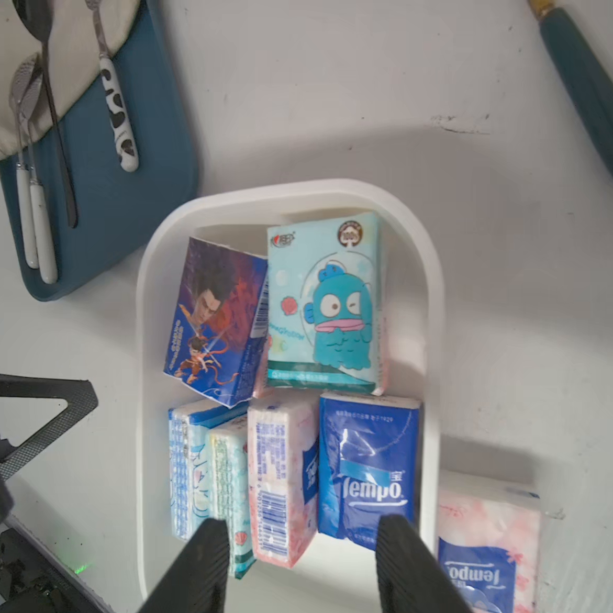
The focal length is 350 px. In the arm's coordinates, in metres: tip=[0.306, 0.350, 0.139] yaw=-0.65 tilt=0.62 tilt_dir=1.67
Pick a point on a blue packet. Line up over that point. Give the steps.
Blue packet: pixel (368, 441)
Where the gripper would land: (351, 441)
Gap right in the picture ≈ 0.007 m
Gap up in the picture ≈ 0.002 m
Picture right, in the arm's axes = (cos(yaw), sin(yaw)) = (cos(-0.65), sin(-0.65)) = (0.796, -0.605)
Picture up, in the arm's axes = (-sin(yaw), cos(yaw)) = (0.605, 0.796)
Move = gap right · picture right + gap up · picture up = 0.007 · (0.796, -0.605) + 0.002 · (0.605, 0.796) = (0.007, -0.003) m
Target = tip + move = (0.306, 0.350) + (0.007, -0.003) = (0.313, 0.347) m
Distance to move = √(0.007² + (-0.003)²) = 0.008 m
Lined up to begin with (within 0.02 m)? 0.008 < 0.02, so yes
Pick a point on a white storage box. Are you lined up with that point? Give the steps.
White storage box: pixel (326, 594)
Where the gripper would land: (351, 441)
Gap right in the picture ≈ -0.025 m
Gap up in the picture ≈ -0.107 m
Picture right, in the arm's axes = (cos(yaw), sin(yaw)) = (cos(-0.65), sin(-0.65)) = (0.796, -0.605)
Picture up, in the arm's axes = (-sin(yaw), cos(yaw)) = (0.605, 0.796)
Move = gap right · picture right + gap up · picture up = -0.025 · (0.796, -0.605) + (-0.107) · (0.605, 0.796) = (-0.085, -0.070) m
Target = tip + move = (0.306, 0.350) + (-0.085, -0.070) = (0.221, 0.280) m
Distance to move = √((-0.085)² + (-0.070)²) = 0.110 m
Lined up (within 0.02 m)? 0.110 ≥ 0.02, so no
